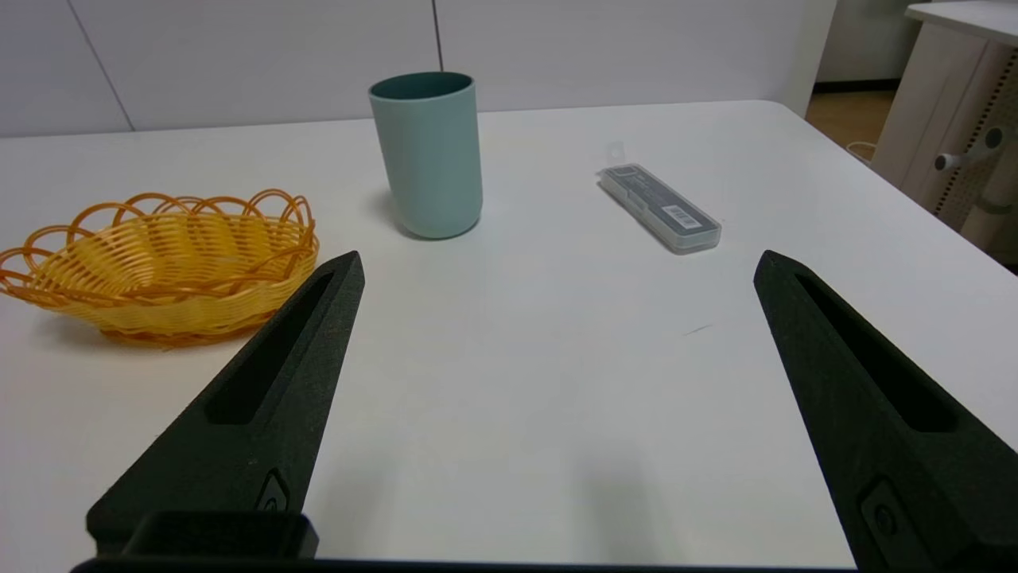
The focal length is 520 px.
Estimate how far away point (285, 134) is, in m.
0.60
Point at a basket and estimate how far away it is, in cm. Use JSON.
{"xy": [159, 267], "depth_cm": 35.2}
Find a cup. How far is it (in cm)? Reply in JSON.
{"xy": [428, 154], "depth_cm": 34.3}
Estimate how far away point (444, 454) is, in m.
0.23
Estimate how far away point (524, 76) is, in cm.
60.3
